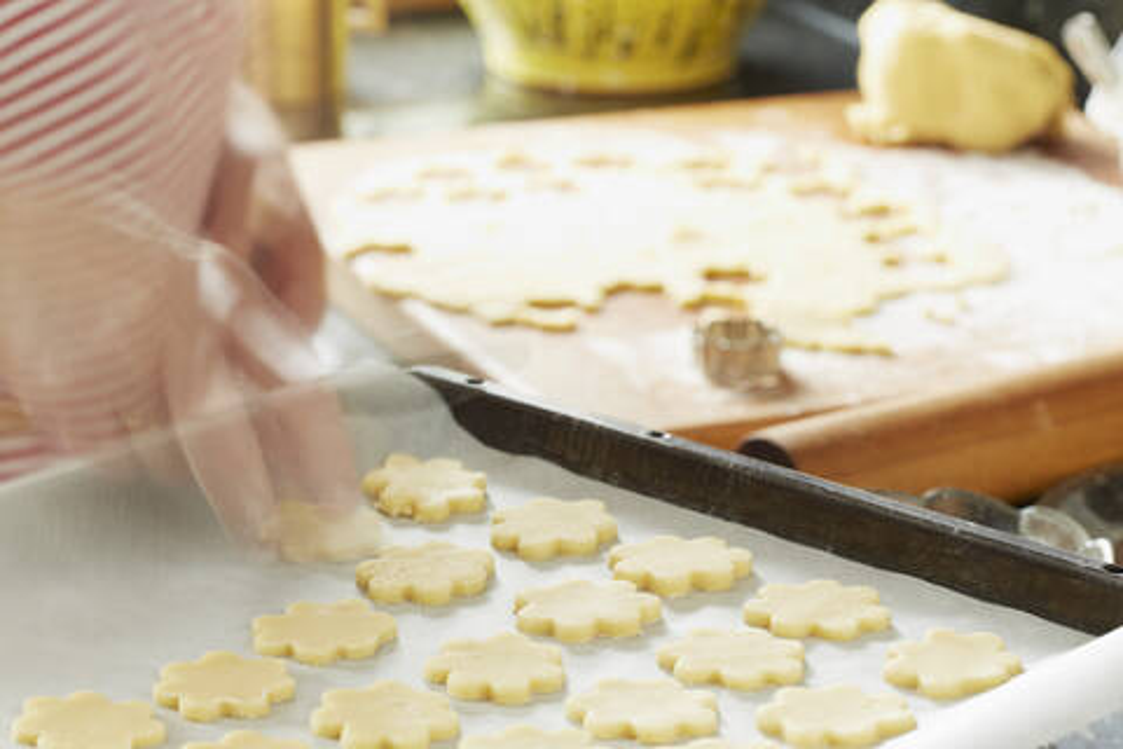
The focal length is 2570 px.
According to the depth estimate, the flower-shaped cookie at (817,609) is 883 mm from the camera.
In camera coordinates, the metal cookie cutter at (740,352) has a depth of 1181 mm.
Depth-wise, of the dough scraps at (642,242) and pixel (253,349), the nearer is pixel (253,349).
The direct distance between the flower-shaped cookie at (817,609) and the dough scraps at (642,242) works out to 531 mm.
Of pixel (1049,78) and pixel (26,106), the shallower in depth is pixel (26,106).
